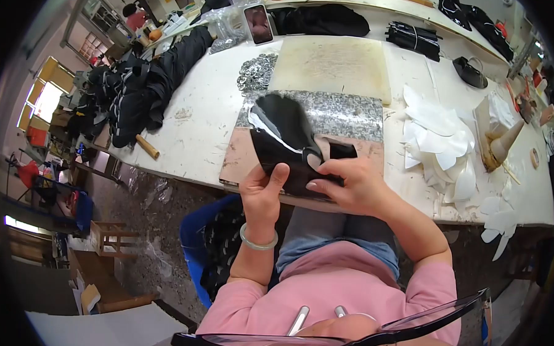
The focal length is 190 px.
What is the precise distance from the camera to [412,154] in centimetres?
36.6

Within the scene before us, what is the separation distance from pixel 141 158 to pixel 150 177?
1227mm

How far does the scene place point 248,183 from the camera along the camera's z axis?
0.882 ft

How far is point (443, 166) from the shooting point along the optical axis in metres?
0.28

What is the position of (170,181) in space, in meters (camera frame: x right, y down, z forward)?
(-0.908, 0.076, 1.444)

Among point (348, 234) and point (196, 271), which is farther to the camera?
point (196, 271)

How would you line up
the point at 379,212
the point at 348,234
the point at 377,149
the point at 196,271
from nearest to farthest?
1. the point at 379,212
2. the point at 377,149
3. the point at 348,234
4. the point at 196,271

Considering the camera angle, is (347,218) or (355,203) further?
(347,218)

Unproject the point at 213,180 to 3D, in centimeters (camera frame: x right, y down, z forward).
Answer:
(-17.3, 2.0, 50.1)

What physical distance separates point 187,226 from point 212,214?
0.637 feet

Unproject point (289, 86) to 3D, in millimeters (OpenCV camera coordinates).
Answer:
(32, -238, 487)

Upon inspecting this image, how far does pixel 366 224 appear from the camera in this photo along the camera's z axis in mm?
494

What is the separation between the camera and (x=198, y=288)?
87.6 cm

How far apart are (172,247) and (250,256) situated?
1.35 meters

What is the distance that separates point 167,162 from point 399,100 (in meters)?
0.75

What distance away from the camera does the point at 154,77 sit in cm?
58.0

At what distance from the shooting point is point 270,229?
0.998ft

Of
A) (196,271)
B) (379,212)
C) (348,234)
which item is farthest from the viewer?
(196,271)

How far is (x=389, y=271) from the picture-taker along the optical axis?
0.36 metres

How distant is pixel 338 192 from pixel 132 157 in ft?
2.69

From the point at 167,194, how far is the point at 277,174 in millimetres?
1509

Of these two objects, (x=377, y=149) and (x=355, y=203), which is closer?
(x=355, y=203)

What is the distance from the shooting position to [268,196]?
262mm
